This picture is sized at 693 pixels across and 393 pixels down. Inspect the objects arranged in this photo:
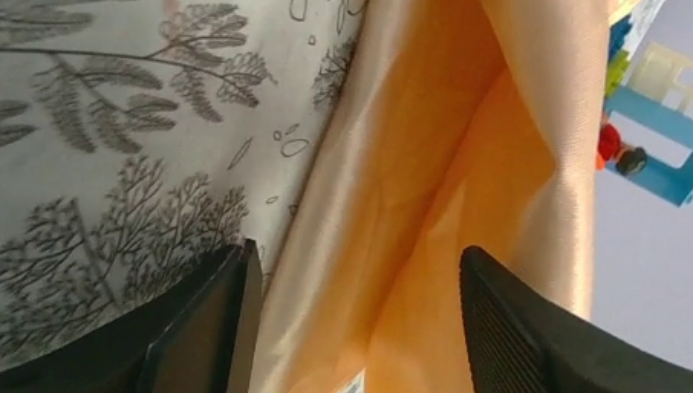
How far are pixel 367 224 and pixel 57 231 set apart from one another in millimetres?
105

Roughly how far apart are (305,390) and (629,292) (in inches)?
30.33

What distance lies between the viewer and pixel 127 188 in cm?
10.6

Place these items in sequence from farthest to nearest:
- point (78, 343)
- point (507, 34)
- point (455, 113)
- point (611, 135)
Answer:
point (611, 135)
point (455, 113)
point (507, 34)
point (78, 343)

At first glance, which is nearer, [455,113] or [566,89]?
[566,89]

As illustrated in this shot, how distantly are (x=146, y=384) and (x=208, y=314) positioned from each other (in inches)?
1.12

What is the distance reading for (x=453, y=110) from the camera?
0.619 feet

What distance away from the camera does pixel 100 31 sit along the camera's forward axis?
3.30 inches

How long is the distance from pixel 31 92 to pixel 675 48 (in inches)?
35.84

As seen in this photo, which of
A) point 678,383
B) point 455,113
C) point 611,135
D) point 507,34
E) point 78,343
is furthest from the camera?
point 611,135

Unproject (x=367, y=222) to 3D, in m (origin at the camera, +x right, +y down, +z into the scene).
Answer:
(0.006, 0.007, 0.190)

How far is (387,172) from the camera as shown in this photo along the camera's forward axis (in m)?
0.182

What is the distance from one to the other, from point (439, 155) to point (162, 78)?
0.114m

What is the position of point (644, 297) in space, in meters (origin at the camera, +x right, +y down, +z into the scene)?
(0.401, 0.135, 0.875)

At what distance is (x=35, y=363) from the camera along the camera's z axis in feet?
0.269

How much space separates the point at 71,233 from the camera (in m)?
0.100

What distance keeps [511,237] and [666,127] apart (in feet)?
1.336

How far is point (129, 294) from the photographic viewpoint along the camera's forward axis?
0.124 meters

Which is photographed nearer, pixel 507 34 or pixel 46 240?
pixel 46 240

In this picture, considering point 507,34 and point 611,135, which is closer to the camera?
point 507,34

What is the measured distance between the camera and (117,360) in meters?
0.082

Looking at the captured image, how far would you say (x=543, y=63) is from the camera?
0.502ft

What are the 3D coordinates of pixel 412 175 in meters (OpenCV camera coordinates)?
(0.020, -0.006, 0.194)
